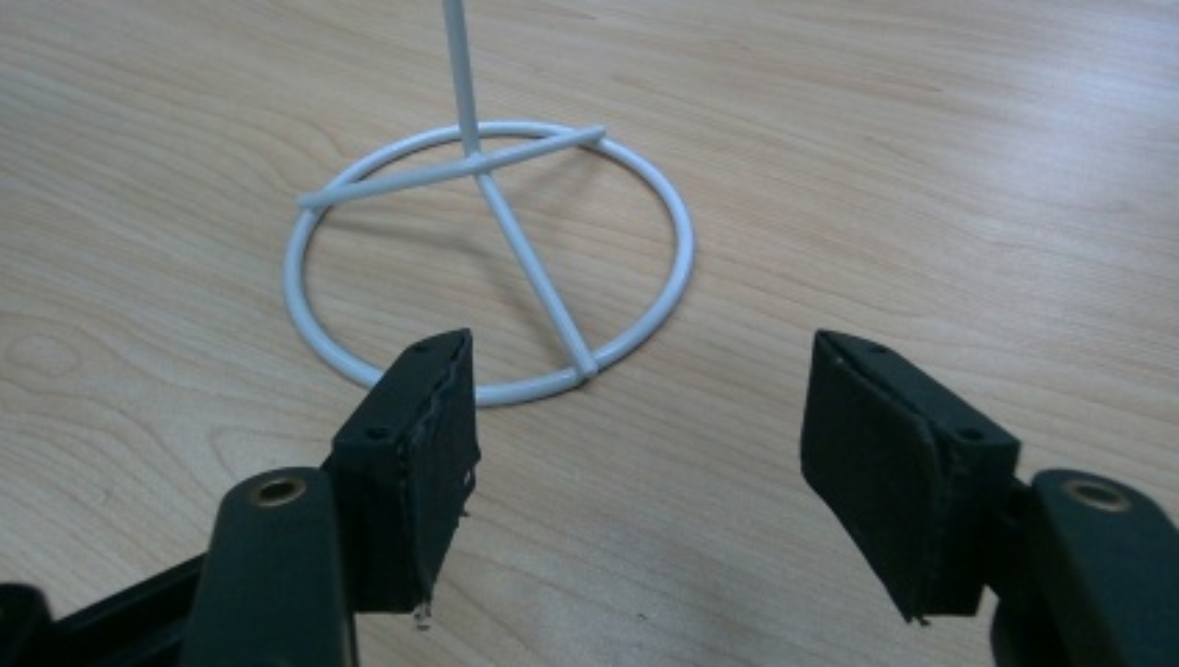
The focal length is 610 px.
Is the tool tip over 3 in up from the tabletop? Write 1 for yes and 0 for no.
0
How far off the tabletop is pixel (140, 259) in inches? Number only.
0.0
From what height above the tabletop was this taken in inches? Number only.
5.5
